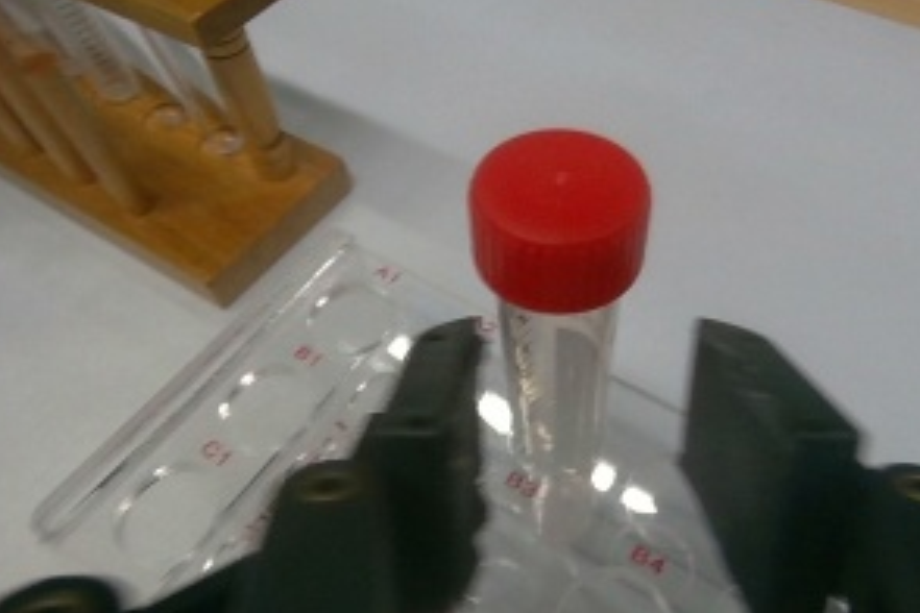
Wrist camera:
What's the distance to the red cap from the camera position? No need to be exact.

Looks like 3 inches.

